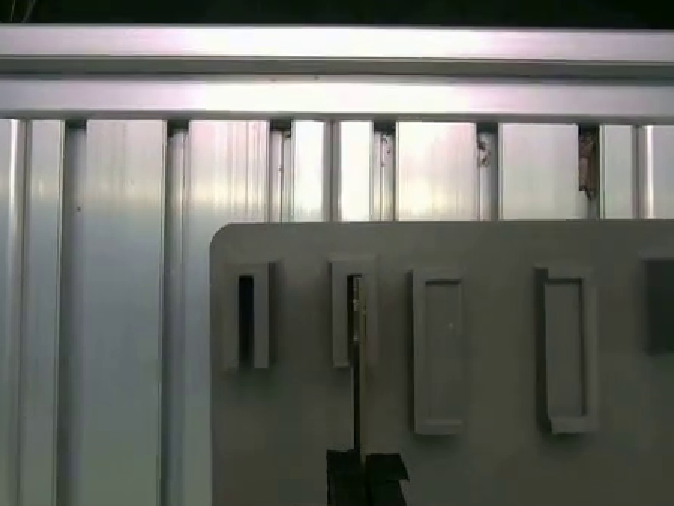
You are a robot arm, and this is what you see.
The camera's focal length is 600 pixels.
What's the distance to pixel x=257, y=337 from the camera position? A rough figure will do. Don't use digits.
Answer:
nineteen centimetres
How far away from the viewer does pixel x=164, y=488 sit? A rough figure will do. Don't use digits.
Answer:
twenty-two centimetres
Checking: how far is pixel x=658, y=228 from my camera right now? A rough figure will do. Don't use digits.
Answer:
twenty-two centimetres
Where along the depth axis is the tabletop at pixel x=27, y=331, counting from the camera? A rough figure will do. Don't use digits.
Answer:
twenty-two centimetres
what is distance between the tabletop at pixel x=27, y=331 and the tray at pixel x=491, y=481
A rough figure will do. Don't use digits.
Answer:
eighteen centimetres
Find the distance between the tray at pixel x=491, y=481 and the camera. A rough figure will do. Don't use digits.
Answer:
twenty-two centimetres
